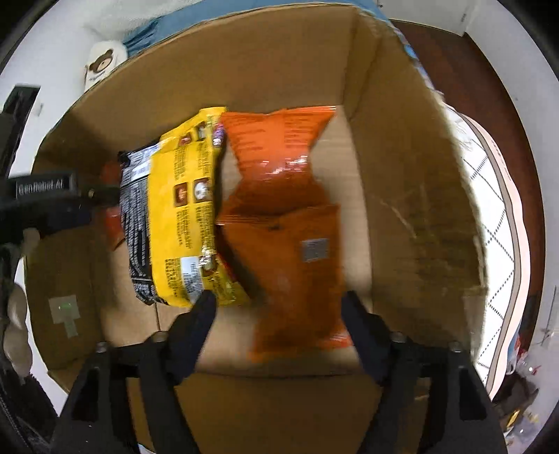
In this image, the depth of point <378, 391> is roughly 11.8 cm.
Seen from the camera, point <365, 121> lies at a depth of 12.1 cm.
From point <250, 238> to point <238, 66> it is 11.8 cm.
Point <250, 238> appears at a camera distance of 13.5 cm.
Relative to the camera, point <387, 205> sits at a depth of 11.9 cm.
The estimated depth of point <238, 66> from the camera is 11.0 cm.
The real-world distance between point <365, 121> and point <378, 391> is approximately 19.2 cm.
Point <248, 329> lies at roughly 16.2 cm from the camera.
